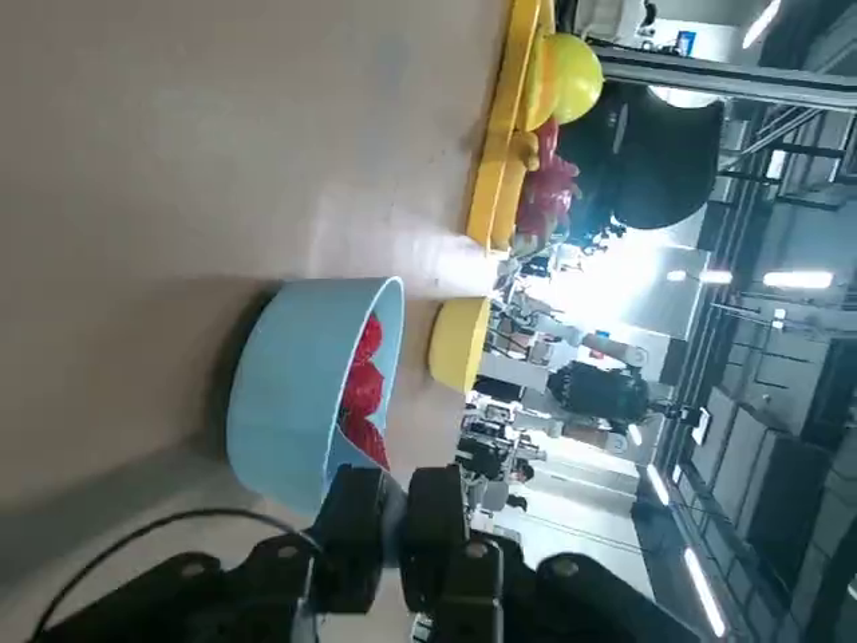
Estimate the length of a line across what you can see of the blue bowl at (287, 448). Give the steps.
Real size ≈ 8.9 cm
Edges: (290, 506), (331, 281)
Size in the image = √((331 − 290)² + (506 − 281)²) = 229 px
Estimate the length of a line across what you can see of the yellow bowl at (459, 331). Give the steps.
Real size ≈ 9.8 cm
Edges: (447, 385), (466, 299)
Size in the image = √((466 − 447)² + (385 − 299)²) = 88 px
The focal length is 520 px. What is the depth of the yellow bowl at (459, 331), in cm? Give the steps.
Depth = focal length × real size ÷ size in the image = 520 × 9.8 ÷ 88 = 57.9 cm
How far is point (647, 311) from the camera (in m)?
6.680
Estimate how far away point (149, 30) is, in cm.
13.8
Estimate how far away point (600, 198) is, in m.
1.179
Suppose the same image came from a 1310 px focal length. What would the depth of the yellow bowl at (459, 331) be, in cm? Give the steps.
Depth = focal length × real size ÷ size in the image = 1310 × 9.8 ÷ 88 = 145.9 cm
